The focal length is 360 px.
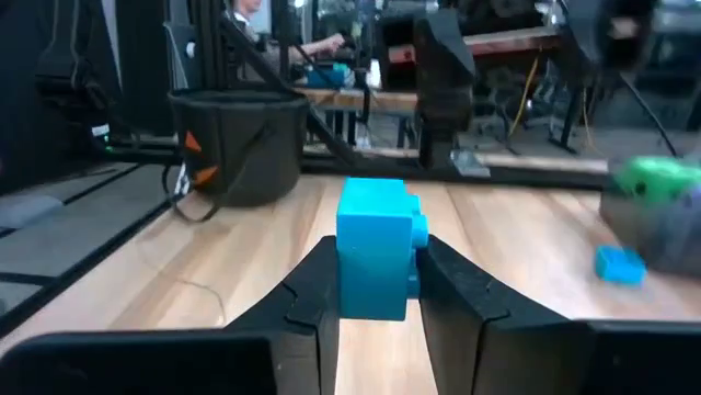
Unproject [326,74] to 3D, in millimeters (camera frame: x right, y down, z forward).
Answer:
(-99, -561, 1669)

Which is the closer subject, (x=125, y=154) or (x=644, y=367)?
(x=644, y=367)

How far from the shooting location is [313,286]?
2.85 inches

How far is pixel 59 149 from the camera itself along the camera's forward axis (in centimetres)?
60.3

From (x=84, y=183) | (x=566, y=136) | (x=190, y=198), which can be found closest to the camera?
(x=190, y=198)

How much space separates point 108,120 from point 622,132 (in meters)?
5.418

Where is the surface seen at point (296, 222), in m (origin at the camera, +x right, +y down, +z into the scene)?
(-0.063, 0.034, 0.437)

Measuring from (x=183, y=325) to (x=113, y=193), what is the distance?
31.7 centimetres

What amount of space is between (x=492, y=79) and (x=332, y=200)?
10.98 inches

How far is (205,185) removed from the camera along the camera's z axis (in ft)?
1.452

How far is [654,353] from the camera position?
0.110ft

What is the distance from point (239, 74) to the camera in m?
0.552

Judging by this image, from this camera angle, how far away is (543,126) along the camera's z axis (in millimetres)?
4156

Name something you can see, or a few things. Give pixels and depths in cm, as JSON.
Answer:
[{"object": "blue brick", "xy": [377, 247], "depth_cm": 9.4}]

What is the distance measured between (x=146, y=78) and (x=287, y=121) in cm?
354.0

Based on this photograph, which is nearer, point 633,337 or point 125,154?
point 633,337

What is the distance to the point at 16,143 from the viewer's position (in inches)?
21.48

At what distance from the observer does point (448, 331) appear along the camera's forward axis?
2.95 inches
